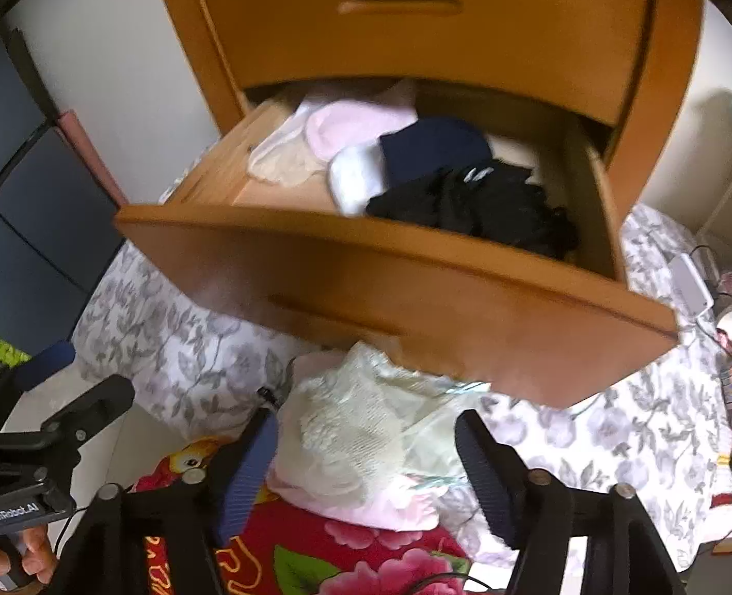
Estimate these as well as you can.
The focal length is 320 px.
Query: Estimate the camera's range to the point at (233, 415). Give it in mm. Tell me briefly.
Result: The point at (233, 415) lies at roughly 370mm from the camera.
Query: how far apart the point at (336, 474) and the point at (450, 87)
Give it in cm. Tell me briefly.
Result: A string stretched from the point at (336, 474) to the point at (450, 87) would measure 41.2cm.
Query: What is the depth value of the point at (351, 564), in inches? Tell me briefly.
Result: Seen from the camera, the point at (351, 564) lies at a depth of 6.1in.
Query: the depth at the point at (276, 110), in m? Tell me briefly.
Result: The point at (276, 110) has a depth from the camera of 0.331m.
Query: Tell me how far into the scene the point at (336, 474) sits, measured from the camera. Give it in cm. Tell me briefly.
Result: In this image, the depth of the point at (336, 474) is roughly 18.0cm.
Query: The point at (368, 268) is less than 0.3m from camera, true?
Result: yep
